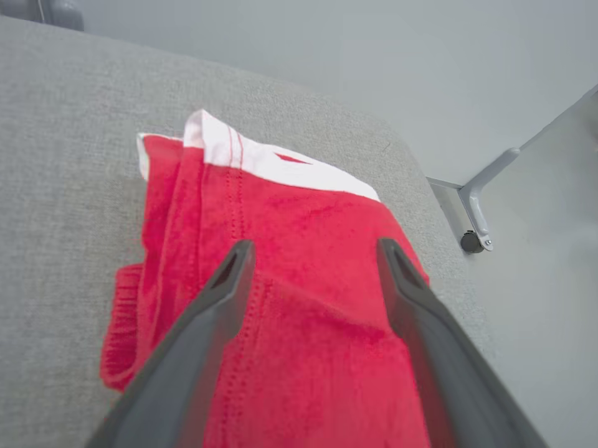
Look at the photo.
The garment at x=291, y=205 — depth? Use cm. 14.2
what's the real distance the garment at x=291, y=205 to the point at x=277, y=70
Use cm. 52.4
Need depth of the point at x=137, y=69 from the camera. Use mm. 238
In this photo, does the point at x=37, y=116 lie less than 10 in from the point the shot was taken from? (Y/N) Y
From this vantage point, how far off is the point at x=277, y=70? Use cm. 58.1
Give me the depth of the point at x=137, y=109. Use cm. 21.2
